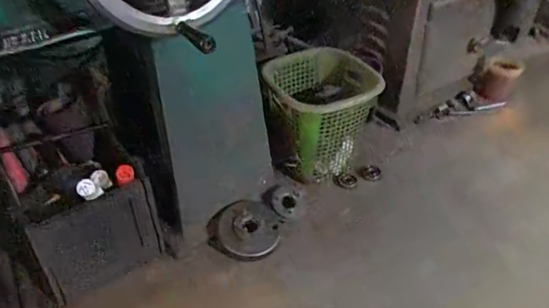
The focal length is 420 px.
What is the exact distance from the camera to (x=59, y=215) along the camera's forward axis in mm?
904

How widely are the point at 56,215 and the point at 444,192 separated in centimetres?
91.8

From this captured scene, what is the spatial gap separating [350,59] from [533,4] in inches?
42.68

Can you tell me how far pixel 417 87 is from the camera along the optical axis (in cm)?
137.7

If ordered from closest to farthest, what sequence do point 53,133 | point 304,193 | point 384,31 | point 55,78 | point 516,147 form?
point 55,78 < point 53,133 < point 304,193 < point 516,147 < point 384,31

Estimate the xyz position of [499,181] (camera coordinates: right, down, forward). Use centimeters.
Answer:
(56.9, 7.0, 106.8)

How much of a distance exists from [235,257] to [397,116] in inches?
30.66

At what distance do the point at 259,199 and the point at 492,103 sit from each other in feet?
2.83

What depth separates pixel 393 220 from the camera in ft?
3.53

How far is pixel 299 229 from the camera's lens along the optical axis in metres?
0.99

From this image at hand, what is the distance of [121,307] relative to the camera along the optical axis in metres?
0.92

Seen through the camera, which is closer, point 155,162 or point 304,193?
point 155,162

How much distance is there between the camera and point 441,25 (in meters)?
1.24

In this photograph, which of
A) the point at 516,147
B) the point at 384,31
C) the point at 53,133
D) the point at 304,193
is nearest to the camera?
the point at 53,133

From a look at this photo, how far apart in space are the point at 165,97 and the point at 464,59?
3.162ft

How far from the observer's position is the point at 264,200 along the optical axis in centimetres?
103.4

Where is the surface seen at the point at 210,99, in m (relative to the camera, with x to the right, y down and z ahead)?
(-0.134, -0.115, 0.889)

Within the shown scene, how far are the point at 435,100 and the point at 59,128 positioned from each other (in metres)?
1.12

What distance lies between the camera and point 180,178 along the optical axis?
1006 millimetres

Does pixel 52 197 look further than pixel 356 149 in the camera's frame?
No

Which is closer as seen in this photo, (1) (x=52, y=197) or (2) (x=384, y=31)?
(1) (x=52, y=197)

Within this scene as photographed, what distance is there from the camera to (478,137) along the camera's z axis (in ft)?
3.51

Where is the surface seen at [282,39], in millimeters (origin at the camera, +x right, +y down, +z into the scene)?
(27, -387, 1431)
